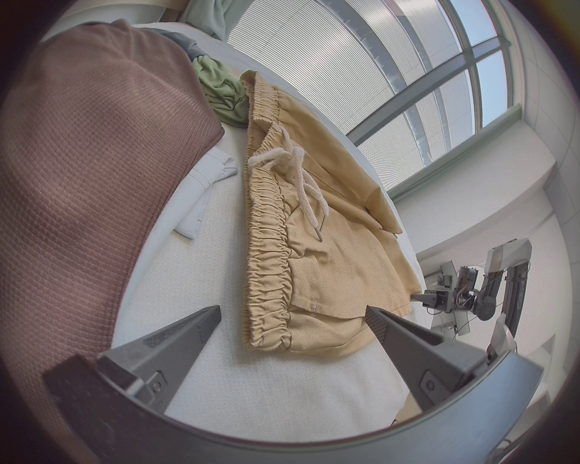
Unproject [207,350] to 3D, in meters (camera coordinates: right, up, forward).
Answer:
(-0.044, -0.063, 0.065)

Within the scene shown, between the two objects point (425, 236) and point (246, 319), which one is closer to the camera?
point (246, 319)

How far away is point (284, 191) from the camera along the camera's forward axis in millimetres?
140

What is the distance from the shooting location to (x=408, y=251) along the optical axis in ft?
2.240

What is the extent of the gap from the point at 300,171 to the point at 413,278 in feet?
1.271

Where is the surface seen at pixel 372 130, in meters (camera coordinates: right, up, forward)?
(0.733, 0.910, 1.135)

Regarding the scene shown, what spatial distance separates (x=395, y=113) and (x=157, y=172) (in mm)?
1660

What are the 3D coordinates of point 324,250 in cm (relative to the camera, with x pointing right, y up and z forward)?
(3.4, -1.7, 14.9)

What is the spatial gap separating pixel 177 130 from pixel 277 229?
103 millimetres

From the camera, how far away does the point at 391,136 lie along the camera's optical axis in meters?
1.191

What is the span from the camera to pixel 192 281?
78 mm

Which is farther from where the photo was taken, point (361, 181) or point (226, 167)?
point (361, 181)

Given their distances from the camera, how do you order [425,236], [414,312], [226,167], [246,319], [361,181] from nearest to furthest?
1. [246,319]
2. [226,167]
3. [361,181]
4. [414,312]
5. [425,236]

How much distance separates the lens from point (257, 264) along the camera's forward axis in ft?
0.313

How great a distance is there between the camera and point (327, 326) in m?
0.108

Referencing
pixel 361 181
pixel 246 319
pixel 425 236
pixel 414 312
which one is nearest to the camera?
pixel 246 319

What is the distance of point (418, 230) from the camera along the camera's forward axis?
5.265 feet

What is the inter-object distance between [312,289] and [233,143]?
0.167m

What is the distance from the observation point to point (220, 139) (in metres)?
0.140

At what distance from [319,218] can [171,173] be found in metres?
0.144

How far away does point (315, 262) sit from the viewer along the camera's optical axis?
0.427ft

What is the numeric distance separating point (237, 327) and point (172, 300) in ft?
0.132

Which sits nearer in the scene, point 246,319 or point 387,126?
point 246,319
